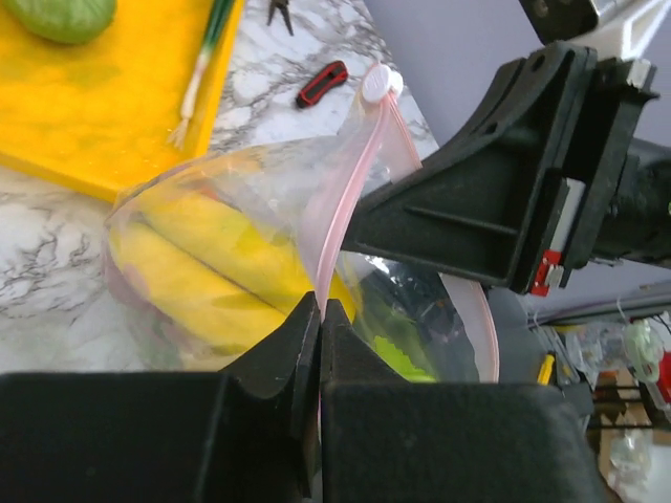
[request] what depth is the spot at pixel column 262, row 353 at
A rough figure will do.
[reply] 91 millimeters
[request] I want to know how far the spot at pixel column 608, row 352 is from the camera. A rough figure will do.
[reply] 980 millimeters
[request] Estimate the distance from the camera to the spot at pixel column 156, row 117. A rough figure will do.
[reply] 487 millimeters
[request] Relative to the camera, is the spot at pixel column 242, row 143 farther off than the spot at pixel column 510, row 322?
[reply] No
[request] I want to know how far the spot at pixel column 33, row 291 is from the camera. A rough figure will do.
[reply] 372 millimeters
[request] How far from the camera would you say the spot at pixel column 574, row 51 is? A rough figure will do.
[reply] 154 millimeters
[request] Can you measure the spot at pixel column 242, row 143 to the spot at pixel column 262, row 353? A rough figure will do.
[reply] 514 millimeters
